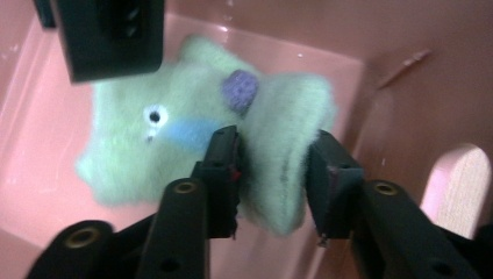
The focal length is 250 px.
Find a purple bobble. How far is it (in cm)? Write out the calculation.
Pixel: (240, 84)
Edge pixels: (230, 107), (247, 72)
Size in the image = √((247 − 230)² + (107 − 72)²) = 39 px
Physical size ≈ 1.7 cm
Depth = focal length × physical size ÷ size in the image = 250 × 1.7 ÷ 39 = 10.9 cm
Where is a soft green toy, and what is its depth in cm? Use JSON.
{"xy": [162, 109], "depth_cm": 9.9}
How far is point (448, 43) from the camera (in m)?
0.095
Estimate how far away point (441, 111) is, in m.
0.099
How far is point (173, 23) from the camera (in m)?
0.162
